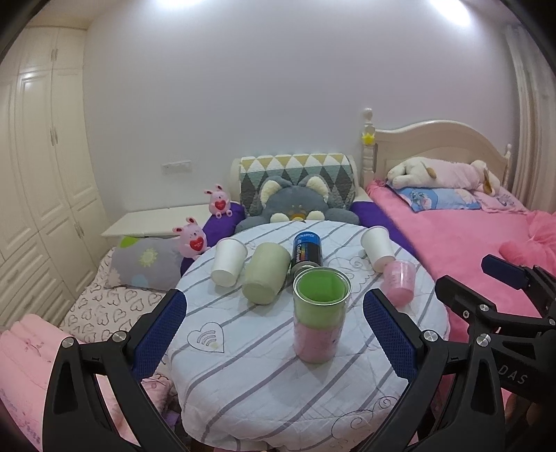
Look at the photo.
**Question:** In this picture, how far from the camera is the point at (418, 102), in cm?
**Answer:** 99.5

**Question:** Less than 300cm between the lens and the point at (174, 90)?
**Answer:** Yes

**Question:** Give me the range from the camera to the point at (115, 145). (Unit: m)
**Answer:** 1.268

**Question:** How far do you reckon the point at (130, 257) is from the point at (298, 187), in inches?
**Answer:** 40.0

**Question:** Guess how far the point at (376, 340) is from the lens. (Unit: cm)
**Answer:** 27.0

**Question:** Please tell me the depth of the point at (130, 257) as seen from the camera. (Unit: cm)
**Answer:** 102.7

